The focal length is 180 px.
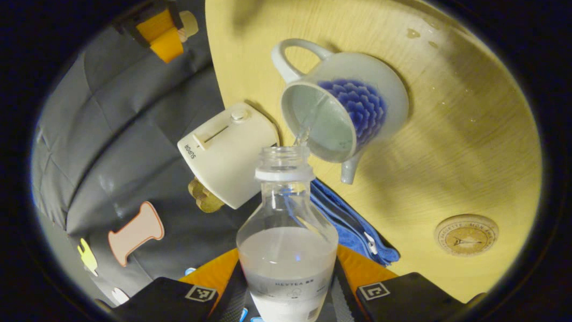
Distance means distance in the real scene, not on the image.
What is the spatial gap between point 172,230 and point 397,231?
537mm

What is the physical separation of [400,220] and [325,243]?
211mm

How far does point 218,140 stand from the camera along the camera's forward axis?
0.28 m

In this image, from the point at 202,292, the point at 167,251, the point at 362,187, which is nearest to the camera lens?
the point at 202,292

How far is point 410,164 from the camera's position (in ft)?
0.53

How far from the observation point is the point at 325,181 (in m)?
0.32

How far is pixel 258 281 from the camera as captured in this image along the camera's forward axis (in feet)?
0.25

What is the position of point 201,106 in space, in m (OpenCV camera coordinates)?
(-0.293, -0.224, 0.525)

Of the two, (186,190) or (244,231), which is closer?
(244,231)

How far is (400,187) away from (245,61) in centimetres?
34.8

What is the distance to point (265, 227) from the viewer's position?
0.09 m

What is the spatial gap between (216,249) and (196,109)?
0.50 m

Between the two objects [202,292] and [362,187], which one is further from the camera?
[362,187]

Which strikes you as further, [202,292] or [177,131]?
[177,131]

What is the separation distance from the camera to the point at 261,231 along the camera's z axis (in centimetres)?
8.8

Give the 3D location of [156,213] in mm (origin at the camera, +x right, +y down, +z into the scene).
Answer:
(-380, 164, 374)

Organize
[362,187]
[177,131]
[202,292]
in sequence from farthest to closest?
[177,131], [362,187], [202,292]

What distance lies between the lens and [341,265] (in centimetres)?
9.1

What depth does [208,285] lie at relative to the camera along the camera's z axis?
6.7 centimetres

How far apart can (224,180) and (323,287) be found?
25.3cm

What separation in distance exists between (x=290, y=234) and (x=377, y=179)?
181 mm

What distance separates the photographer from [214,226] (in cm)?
38.5

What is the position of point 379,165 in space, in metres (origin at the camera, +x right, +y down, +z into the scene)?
(0.122, 0.005, 0.199)
